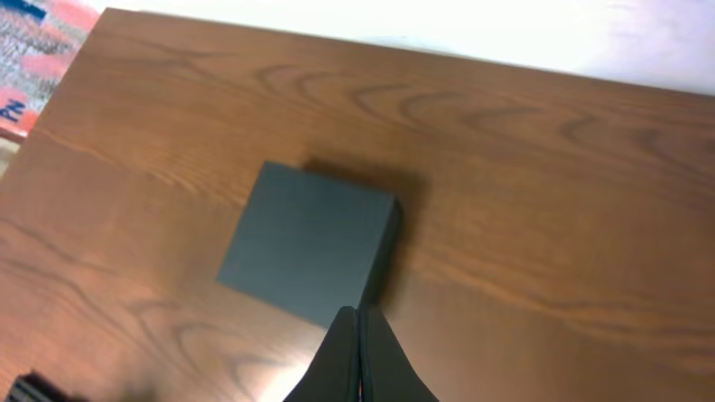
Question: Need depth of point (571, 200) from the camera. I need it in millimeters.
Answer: 485 mm from the camera.

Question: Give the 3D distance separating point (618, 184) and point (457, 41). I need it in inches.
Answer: About 12.4 in apart.

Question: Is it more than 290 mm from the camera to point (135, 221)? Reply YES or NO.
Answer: YES

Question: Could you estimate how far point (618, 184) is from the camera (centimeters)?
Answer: Depth: 47.6 cm.

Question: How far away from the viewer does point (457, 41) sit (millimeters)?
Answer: Depth: 577 mm.

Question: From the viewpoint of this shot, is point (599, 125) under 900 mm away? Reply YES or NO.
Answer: YES

